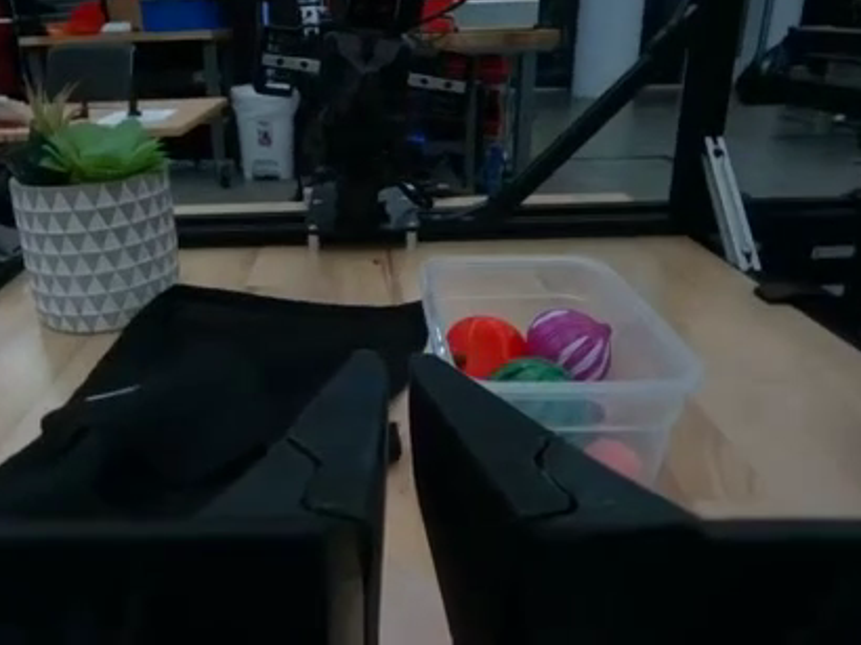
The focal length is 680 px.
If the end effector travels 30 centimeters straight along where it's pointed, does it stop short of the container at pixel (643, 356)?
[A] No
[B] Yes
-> [A]
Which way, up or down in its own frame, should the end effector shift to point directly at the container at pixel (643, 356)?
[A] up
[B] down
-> [B]
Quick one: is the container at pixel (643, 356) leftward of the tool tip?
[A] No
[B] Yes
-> [A]
